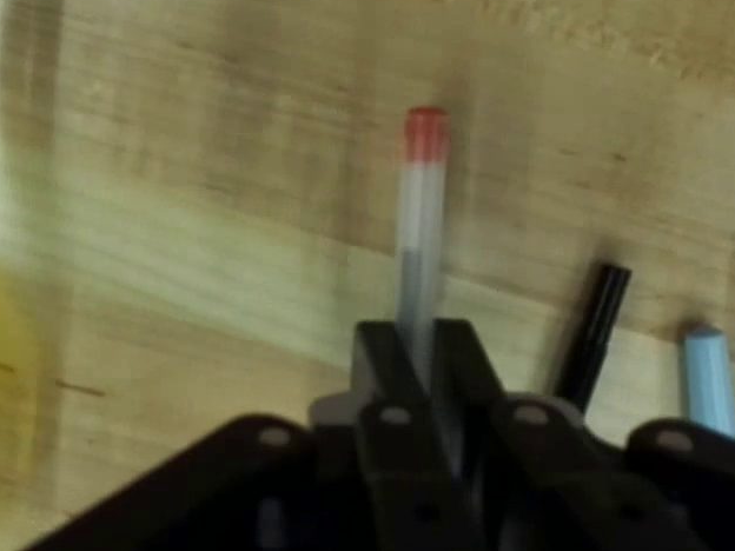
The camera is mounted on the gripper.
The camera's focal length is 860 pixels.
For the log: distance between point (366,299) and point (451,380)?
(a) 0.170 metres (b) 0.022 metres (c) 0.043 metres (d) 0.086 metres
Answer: (c) 0.043 metres
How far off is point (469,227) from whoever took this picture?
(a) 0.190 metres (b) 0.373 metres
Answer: (a) 0.190 metres
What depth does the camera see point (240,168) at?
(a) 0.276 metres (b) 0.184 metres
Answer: (b) 0.184 metres
